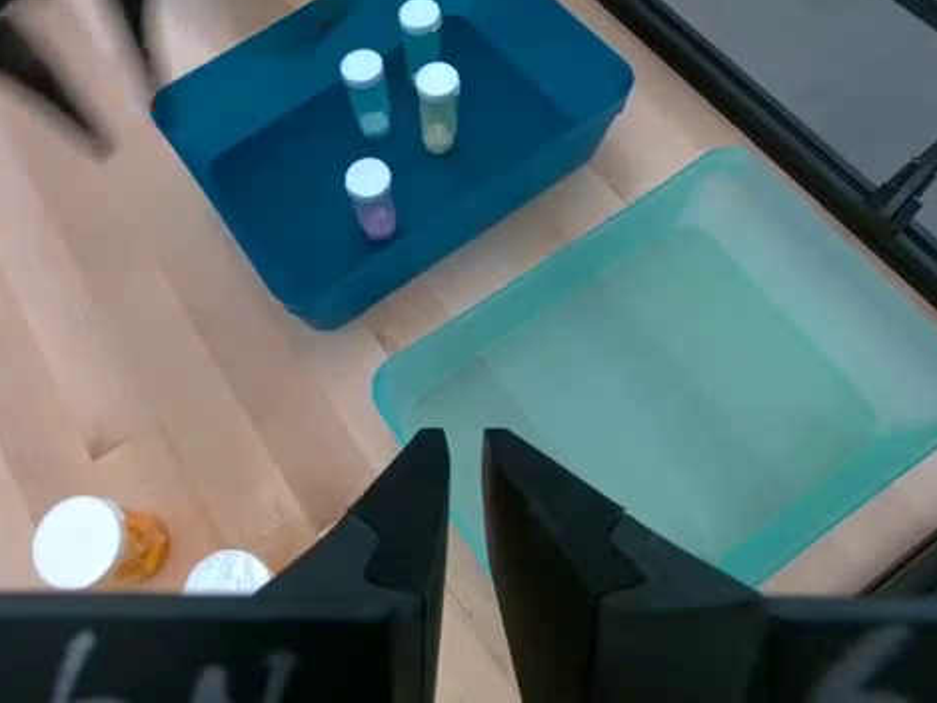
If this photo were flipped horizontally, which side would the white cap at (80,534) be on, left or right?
right
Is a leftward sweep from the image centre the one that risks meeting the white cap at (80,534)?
yes
